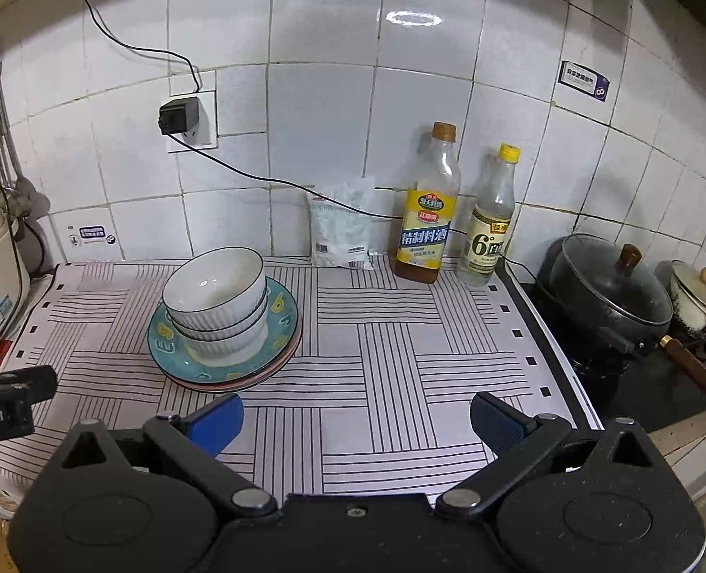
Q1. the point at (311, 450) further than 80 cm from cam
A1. No.

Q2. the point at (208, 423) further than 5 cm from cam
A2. Yes.

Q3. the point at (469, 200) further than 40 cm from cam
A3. Yes.

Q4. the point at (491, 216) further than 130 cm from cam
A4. No.

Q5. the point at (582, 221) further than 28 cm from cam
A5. Yes.

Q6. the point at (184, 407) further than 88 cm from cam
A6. No.

